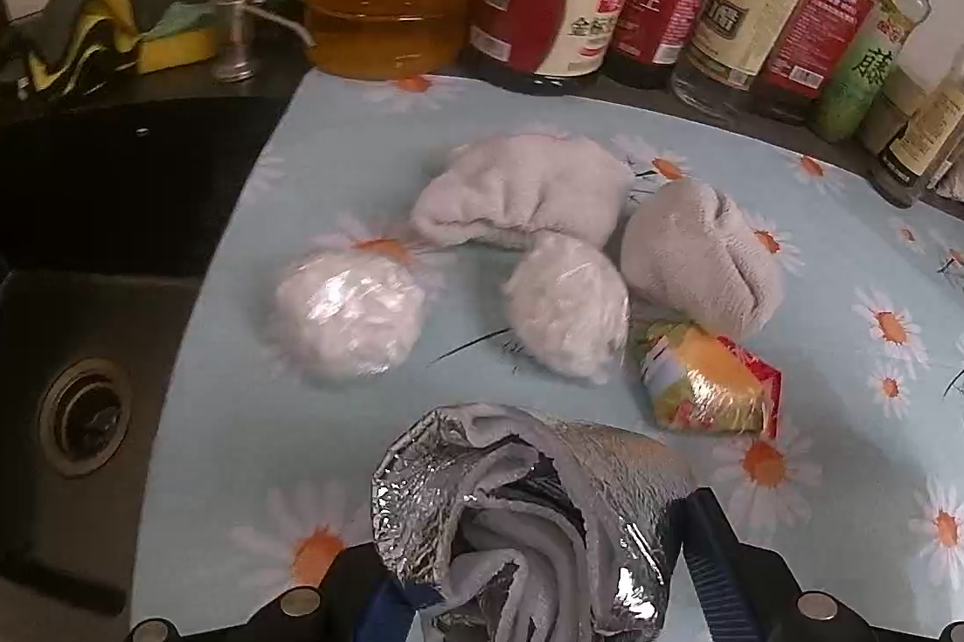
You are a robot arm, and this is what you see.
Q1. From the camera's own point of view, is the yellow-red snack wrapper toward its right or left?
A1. Right.

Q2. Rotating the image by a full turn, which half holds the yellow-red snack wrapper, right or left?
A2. Right.

